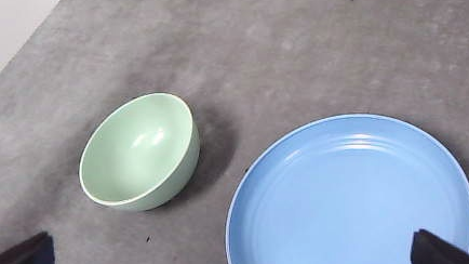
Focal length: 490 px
Which way, and how far, should the hand shift sideways to be centered on the blue plate at pixel <327, 209> in m? Right: 0.082 m.
How big is the gap between the gripper tips and the green bowl at pixel <138, 160> in m? 0.448 m.
How far off is the blue plate at pixel <327, 209> from whoever took this picture in m? 0.421 m.
